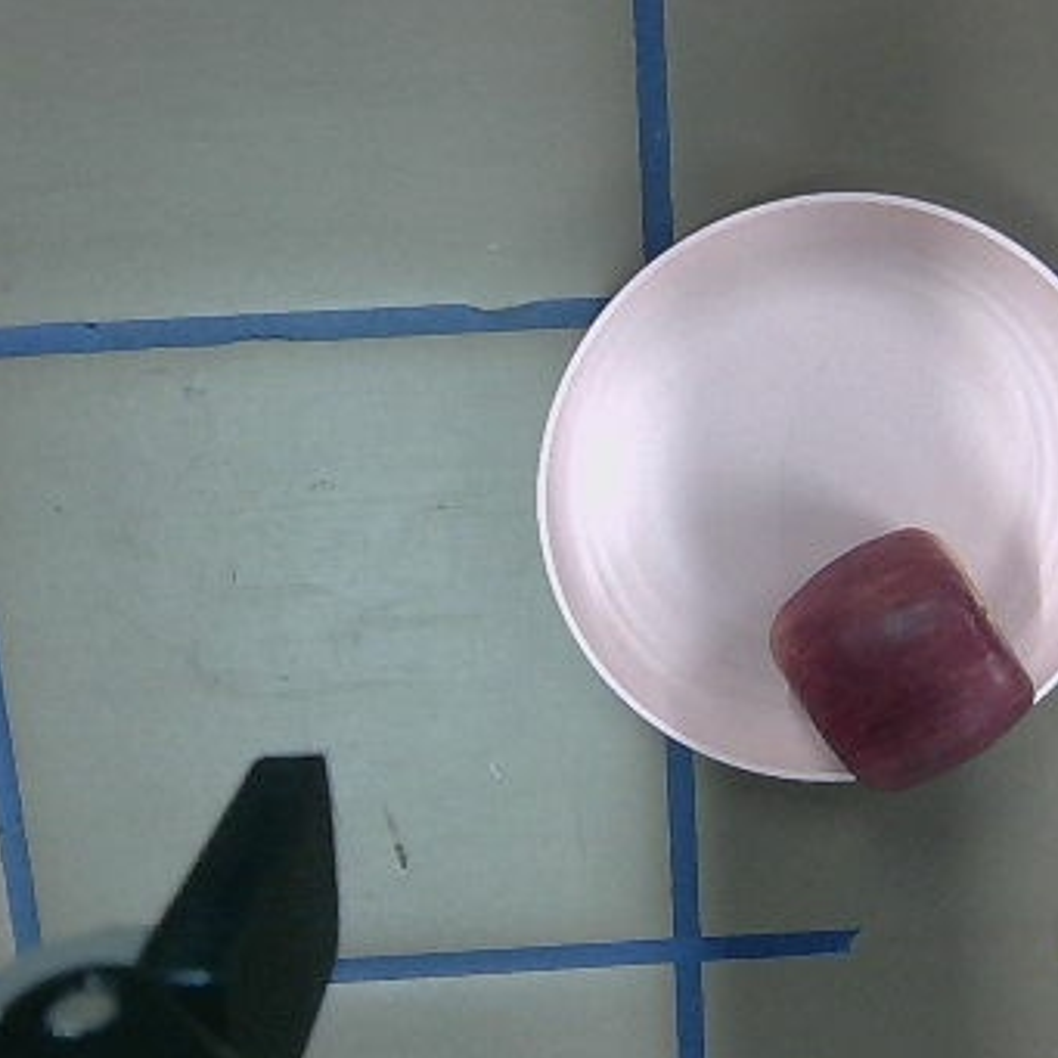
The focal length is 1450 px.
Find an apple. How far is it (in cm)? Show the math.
Location: (895, 656)
Edge pixels: (836, 562), (962, 761)
Size in pixels = √((962 - 836)² + (761 - 562)²) = 236 px
Physical size ≈ 7.0 cm
Depth = focal length × physical size / size in pixels = 1450 × 7.0 / 236 = 43.0 cm
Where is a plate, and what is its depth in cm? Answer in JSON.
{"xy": [839, 370], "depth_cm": 48.4}
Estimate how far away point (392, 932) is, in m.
0.526
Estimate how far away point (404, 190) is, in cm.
47.1
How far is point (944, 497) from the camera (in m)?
0.494
